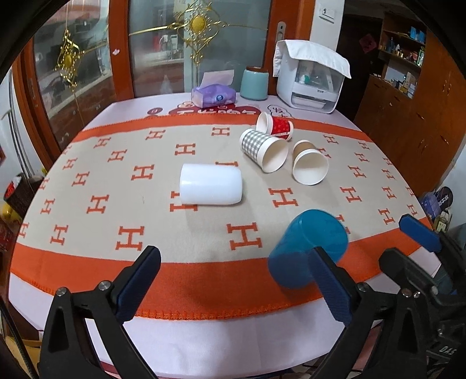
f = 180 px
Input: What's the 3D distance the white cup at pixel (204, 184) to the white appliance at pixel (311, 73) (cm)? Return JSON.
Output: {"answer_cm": 64.9}
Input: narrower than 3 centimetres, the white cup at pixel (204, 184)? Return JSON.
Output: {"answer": false}
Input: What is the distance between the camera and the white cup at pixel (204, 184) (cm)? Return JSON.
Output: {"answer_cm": 25.2}
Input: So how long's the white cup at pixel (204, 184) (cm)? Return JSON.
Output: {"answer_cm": 9.0}
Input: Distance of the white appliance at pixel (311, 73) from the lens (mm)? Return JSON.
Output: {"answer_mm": 527}
